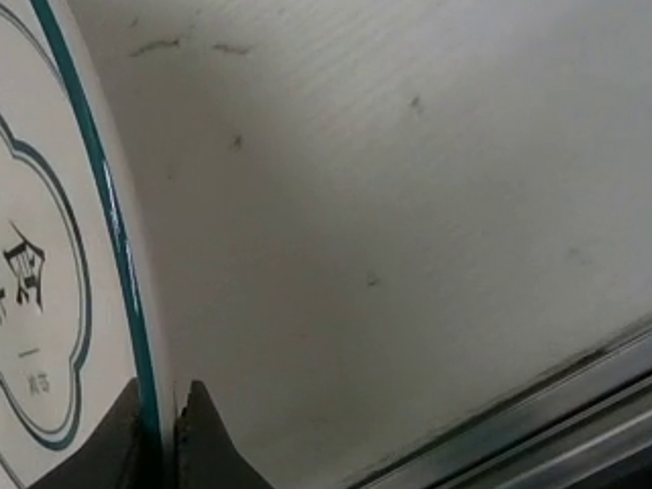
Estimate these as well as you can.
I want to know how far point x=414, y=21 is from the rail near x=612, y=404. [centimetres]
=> 12.2
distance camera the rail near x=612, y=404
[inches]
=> 9.5
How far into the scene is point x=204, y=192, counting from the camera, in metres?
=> 0.233
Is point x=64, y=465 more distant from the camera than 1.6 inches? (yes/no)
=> Yes.
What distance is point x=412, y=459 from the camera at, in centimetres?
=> 24.2
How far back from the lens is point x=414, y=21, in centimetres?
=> 22.2
